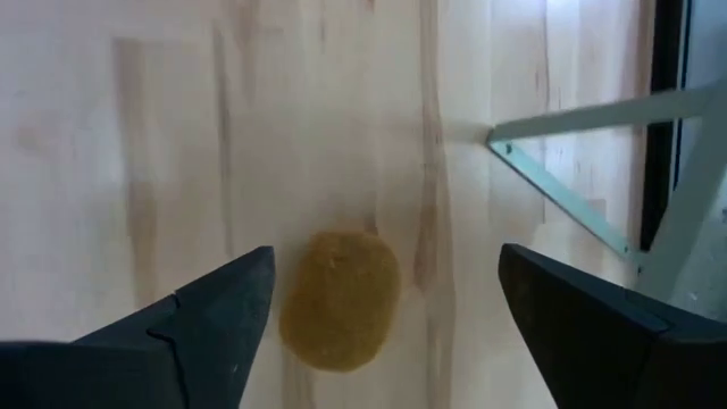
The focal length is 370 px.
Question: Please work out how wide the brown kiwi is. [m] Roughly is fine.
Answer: About 0.05 metres.

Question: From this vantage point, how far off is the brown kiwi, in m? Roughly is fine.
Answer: It's 0.18 metres away.

